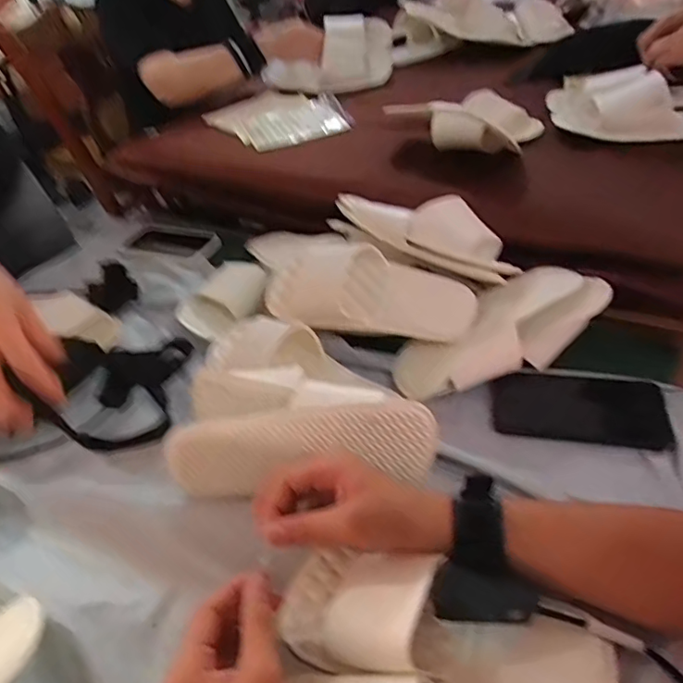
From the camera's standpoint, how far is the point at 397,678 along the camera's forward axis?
0.342 metres

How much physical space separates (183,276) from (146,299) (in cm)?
6.5

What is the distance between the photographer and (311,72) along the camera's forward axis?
1081 millimetres

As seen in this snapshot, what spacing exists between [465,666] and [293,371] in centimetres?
28.0

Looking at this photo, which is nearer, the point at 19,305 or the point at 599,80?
the point at 19,305

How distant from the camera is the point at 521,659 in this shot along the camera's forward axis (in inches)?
14.48

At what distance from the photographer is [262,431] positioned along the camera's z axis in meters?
0.466

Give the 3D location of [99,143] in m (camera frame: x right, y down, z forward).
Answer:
(-0.629, -0.513, 1.374)

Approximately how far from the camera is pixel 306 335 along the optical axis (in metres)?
0.598

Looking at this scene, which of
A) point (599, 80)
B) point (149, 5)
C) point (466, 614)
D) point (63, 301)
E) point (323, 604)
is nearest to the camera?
point (466, 614)

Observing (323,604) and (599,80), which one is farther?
(599,80)

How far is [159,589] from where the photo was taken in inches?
17.61

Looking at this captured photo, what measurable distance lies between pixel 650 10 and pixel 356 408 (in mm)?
1116

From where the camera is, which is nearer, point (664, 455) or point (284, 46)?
point (664, 455)

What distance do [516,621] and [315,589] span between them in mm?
155

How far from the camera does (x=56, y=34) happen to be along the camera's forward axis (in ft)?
4.119

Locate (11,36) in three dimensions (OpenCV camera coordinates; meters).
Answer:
(-0.730, -0.675, 1.171)

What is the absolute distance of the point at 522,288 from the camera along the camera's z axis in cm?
59.6

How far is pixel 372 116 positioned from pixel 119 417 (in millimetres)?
652

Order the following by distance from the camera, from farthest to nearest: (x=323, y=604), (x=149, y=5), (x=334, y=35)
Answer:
(x=149, y=5) > (x=334, y=35) > (x=323, y=604)

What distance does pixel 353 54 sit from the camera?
1055 mm

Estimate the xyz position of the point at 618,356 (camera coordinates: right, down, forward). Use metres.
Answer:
(0.314, 0.017, 0.600)

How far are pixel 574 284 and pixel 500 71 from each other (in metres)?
0.672
